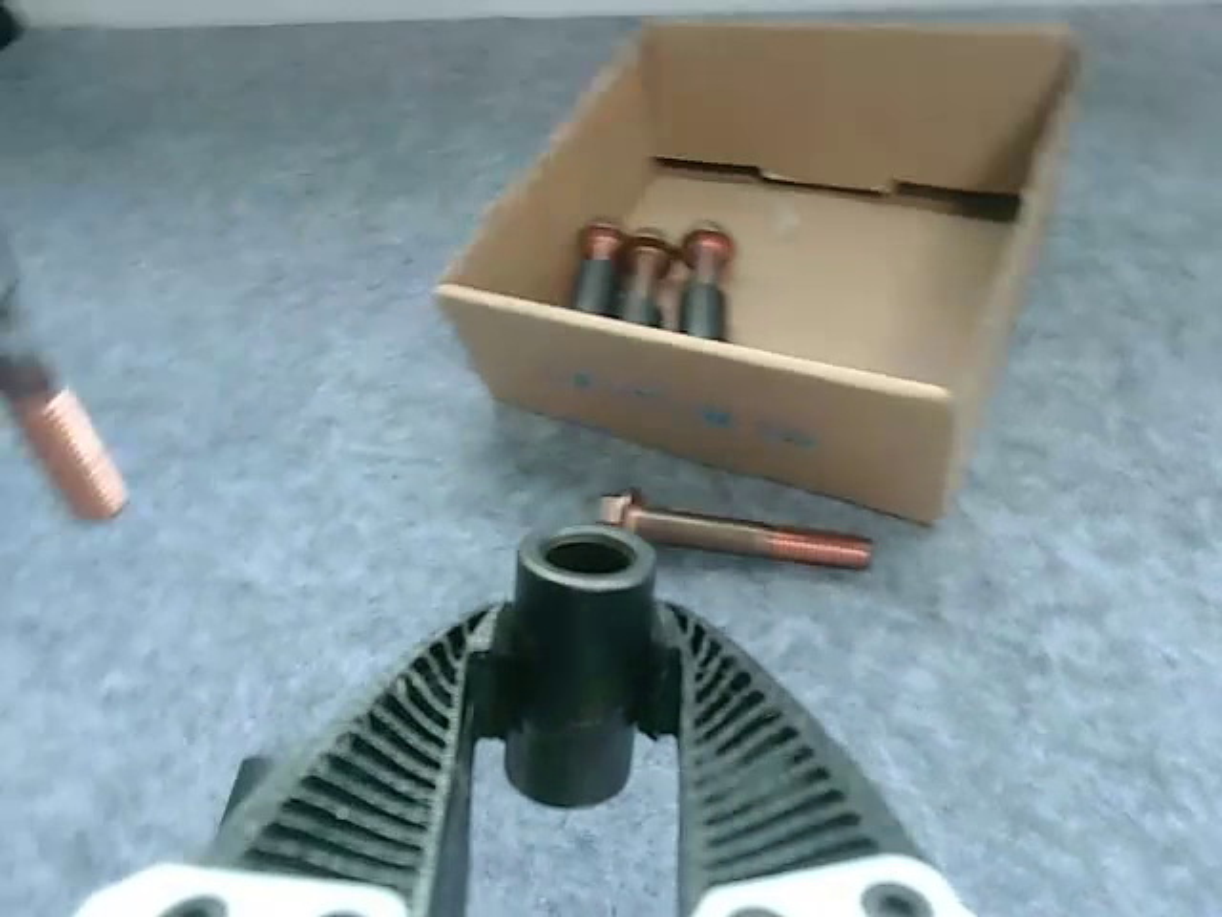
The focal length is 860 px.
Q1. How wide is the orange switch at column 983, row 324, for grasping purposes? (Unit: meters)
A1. I can't find the orange switch in this picture.

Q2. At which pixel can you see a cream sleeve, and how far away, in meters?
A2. I can't answer that: there isn't a cream sleeve in the photo.

